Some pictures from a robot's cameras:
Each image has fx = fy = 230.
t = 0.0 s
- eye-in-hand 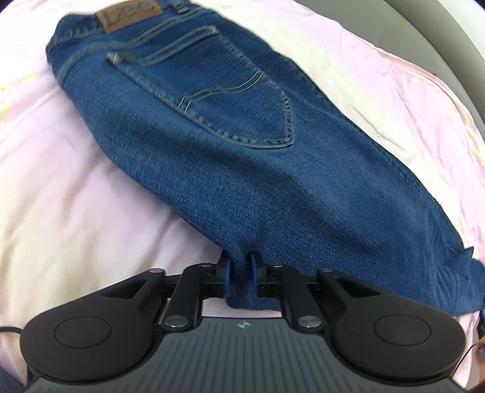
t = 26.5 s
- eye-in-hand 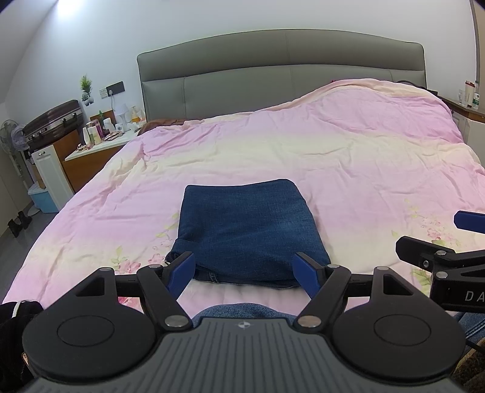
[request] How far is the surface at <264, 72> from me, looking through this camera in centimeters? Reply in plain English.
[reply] Roughly 110.1 centimeters from the viewpoint.
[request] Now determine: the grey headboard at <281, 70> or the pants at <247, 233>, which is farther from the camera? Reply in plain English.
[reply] The more distant is the grey headboard.
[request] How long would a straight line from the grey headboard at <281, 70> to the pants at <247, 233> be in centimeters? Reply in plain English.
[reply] ~106.4 centimeters
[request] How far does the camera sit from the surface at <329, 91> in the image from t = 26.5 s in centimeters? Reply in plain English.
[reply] Close to 97.7 centimeters.
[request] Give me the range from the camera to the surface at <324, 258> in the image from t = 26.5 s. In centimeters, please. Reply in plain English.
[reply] About 33.9 centimeters from the camera.
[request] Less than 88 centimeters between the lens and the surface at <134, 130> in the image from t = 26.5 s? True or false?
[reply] false
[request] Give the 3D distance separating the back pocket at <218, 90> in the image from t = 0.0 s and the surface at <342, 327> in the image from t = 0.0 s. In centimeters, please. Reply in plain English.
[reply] roughly 19.1 centimeters
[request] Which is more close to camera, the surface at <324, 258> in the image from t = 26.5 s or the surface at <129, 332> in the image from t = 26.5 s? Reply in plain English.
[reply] The surface at <129, 332> in the image from t = 26.5 s is the nearer one.
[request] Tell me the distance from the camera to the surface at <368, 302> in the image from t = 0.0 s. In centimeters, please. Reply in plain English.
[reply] The camera is 6.4 centimeters from the surface at <368, 302> in the image from t = 0.0 s.
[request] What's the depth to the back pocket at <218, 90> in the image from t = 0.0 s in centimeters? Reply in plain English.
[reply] Around 18.0 centimeters.
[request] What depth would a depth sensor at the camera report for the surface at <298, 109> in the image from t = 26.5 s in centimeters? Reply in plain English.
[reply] Roughly 95.2 centimeters from the viewpoint.
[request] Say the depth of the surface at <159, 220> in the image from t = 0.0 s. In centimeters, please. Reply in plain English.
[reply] It's roughly 14.0 centimeters from the lens.
